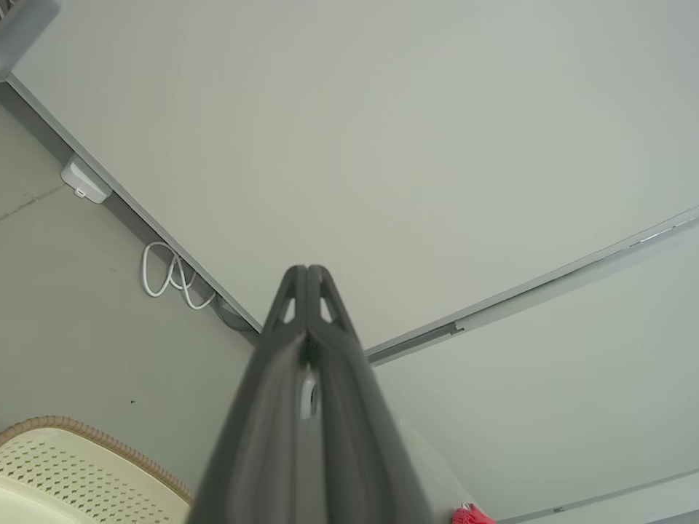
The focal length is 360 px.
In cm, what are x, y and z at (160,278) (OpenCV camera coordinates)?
(-42.7, 3.8, 77.3)

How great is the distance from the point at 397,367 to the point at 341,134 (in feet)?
2.163

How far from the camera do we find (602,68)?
2.013 ft

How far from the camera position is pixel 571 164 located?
70.5 cm

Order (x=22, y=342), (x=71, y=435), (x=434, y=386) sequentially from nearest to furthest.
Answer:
(x=71, y=435) → (x=22, y=342) → (x=434, y=386)

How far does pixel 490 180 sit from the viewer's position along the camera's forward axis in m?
0.716

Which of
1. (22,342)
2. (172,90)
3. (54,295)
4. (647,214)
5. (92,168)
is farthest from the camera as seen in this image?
(647,214)

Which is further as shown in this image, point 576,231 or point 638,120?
point 576,231

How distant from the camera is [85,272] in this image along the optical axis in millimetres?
609

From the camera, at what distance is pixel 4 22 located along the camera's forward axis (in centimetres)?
50.0

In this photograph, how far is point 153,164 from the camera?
66.2cm

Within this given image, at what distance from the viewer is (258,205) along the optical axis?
2.367 ft

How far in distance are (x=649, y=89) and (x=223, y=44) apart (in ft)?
2.408

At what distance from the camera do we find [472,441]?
1204 mm

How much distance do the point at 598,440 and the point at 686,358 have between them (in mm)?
390

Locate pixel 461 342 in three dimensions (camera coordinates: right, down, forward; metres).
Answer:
(0.289, 0.209, 0.960)

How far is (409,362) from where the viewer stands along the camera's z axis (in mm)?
1000

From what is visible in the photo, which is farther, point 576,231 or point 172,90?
point 576,231

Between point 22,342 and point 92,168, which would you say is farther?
point 92,168

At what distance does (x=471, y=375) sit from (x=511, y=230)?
46.0cm

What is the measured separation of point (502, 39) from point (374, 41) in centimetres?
20.8

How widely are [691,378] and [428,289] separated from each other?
838 mm

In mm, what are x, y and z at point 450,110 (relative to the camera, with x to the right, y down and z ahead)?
(179, -268, 639)
